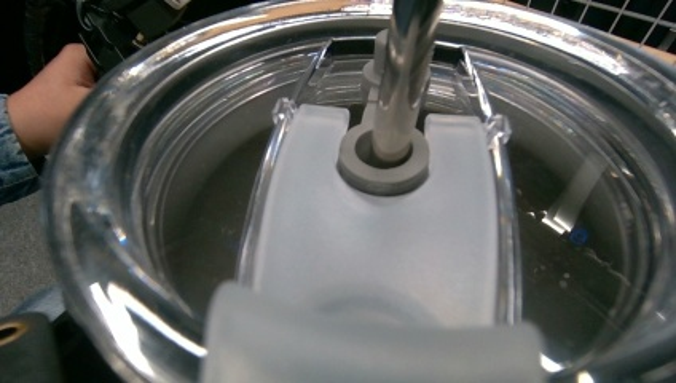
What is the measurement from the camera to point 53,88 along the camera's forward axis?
27.4 centimetres

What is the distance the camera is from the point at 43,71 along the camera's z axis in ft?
0.919

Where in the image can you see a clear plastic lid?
[375,232]

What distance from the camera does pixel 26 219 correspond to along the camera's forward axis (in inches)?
42.15

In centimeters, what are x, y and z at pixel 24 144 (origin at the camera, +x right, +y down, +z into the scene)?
(-25.1, -3.8, 27.7)

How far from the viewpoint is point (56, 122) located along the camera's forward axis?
0.908 feet

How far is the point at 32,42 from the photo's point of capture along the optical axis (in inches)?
11.29

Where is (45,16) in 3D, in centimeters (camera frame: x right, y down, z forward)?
(-23.4, -13.9, 27.6)

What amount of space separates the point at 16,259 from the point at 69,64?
3.422ft

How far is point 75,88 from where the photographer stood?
27.6cm

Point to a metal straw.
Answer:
(402, 72)

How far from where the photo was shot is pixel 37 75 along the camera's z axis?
0.281 m

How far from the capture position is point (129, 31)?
0.263 metres
